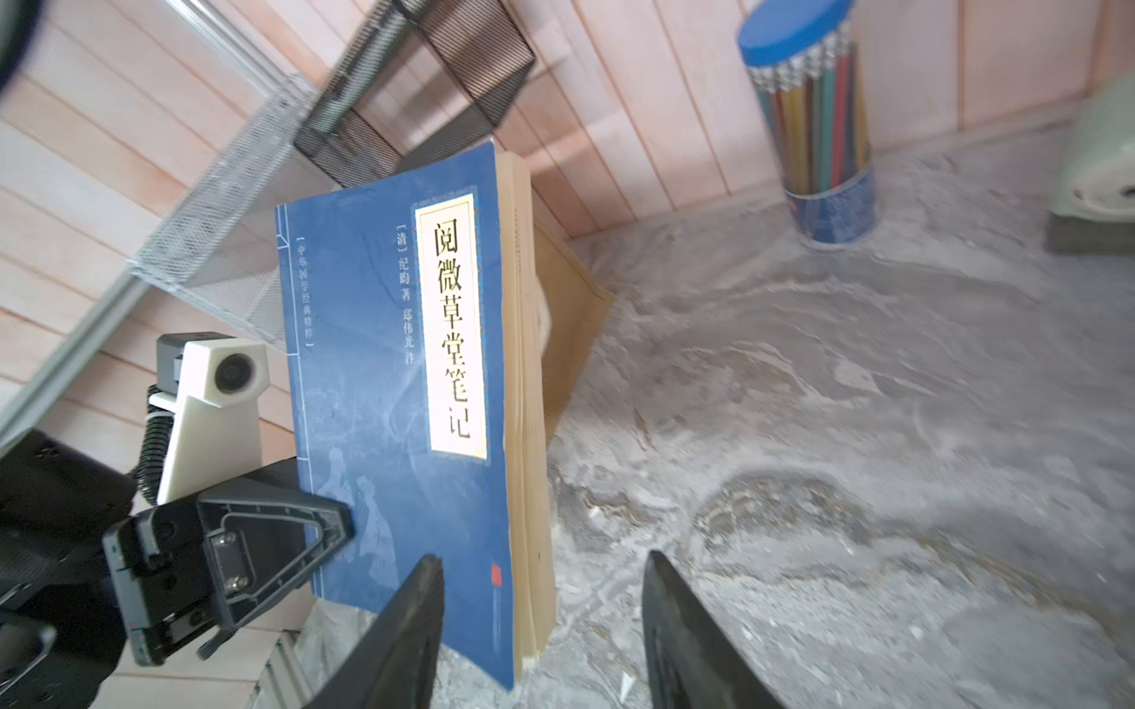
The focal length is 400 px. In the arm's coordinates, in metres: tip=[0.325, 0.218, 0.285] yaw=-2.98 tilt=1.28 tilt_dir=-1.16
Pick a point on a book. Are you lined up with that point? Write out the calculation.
Book: pixel (408, 257)
Where the gripper would land, going straight down: (819, 676)
Error right in the image ≈ -0.050 m
Error up in the image ≈ 0.119 m
Image right, in the arm's axes = (cos(yaw), sin(yaw)) = (cos(-2.98), sin(-2.98)) = (-0.987, -0.161)
Image up, in the arm's axes = (-sin(yaw), cos(yaw)) = (0.161, -0.987)
Move = error right · image right + error up · image up = -0.050 · (-0.987, -0.161) + 0.119 · (0.161, -0.987) = (0.069, -0.109) m
Goal = tip + move = (0.325, 0.218) + (0.069, -0.109) = (0.394, 0.109) m
Length of the move = √(0.069² + (-0.109)²) = 0.129 m
Lined up (within 0.02 m)? 0.129 ≥ 0.02, so no
